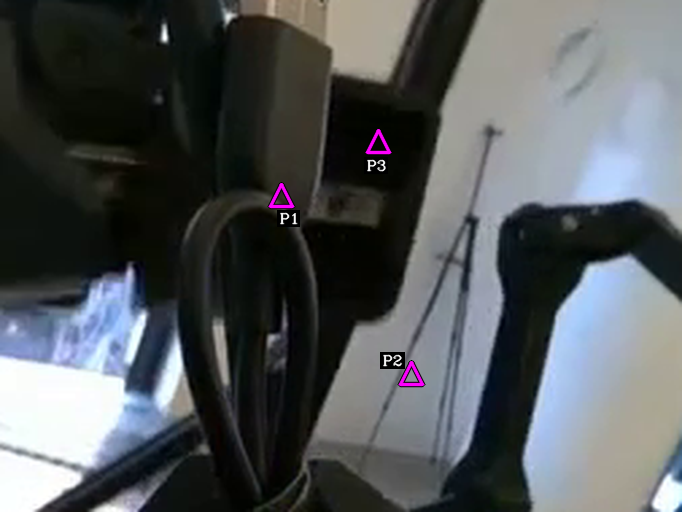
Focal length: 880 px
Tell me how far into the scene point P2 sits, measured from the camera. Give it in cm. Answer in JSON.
{"result_cm": 398}
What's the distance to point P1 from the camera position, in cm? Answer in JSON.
{"result_cm": 10}
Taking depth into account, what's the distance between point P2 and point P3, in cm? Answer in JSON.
{"result_cm": 380}
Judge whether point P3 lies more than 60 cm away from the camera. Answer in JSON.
{"result": false}
